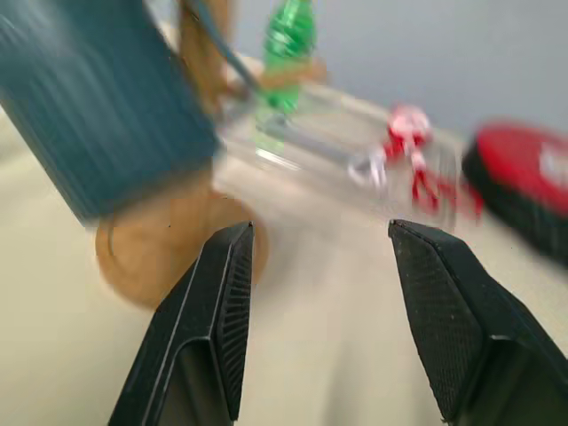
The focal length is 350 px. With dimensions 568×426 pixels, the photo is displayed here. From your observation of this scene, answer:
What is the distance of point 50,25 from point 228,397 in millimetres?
112

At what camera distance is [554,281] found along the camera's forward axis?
0.335 m

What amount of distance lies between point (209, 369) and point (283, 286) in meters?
0.198

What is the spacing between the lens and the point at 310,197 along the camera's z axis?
34.4cm

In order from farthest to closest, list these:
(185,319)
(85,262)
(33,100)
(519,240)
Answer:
(519,240)
(85,262)
(33,100)
(185,319)

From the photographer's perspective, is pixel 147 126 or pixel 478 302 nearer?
pixel 478 302

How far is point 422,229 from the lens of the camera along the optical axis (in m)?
0.086

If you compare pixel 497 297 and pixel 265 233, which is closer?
pixel 497 297

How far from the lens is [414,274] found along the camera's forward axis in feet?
0.279

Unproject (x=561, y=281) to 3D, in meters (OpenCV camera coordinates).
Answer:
(0.274, 0.067, 0.336)

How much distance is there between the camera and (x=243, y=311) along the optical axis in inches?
3.06

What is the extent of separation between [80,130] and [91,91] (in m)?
0.014

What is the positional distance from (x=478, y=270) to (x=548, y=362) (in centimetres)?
1.8

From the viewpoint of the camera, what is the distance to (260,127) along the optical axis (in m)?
0.423

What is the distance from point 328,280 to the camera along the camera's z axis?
0.877 ft

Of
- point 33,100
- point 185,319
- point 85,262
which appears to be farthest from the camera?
point 85,262

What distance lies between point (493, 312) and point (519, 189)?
1.152ft

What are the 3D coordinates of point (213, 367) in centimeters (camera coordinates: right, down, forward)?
(-1.2, 2.7, 6.1)

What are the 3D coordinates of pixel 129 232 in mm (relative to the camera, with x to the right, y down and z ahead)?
(-111, 14, 258)

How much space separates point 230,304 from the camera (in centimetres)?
6.8

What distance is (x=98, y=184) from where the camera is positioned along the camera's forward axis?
0.376ft

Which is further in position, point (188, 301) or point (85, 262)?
point (85, 262)

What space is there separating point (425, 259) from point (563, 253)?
33.9cm
